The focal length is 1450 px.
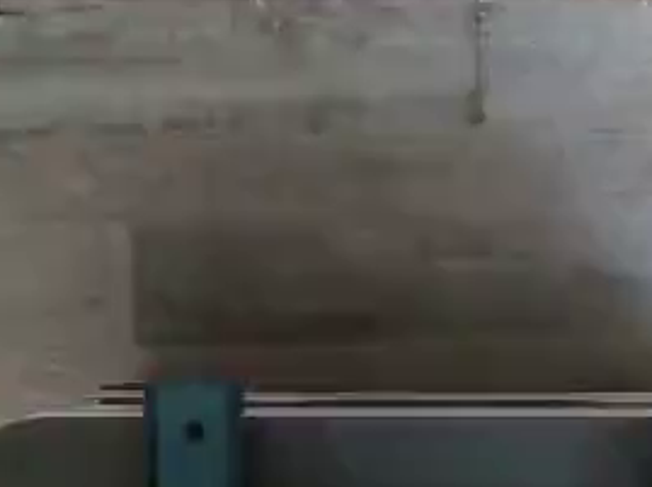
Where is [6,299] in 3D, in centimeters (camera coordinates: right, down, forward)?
(-22.0, 3.8, 101.3)

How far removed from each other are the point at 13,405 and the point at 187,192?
0.190m

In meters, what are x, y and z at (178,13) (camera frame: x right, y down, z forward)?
(-0.102, -0.158, 0.999)

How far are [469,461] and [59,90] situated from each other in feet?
1.516

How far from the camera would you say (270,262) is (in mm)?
1001

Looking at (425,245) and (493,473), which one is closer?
(493,473)

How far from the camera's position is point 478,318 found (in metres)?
0.996

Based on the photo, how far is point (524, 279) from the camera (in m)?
0.993

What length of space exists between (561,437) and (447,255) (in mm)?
334

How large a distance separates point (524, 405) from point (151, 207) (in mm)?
393

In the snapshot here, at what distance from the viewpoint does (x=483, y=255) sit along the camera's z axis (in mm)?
994

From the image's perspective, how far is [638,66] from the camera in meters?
0.984

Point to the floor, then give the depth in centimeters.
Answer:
(338,195), 99.8 centimeters

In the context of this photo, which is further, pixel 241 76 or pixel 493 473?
pixel 241 76

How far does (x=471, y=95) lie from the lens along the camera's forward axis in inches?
39.02

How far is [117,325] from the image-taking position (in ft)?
3.309

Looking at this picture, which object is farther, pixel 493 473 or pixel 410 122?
pixel 410 122

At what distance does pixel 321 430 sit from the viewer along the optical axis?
0.678m
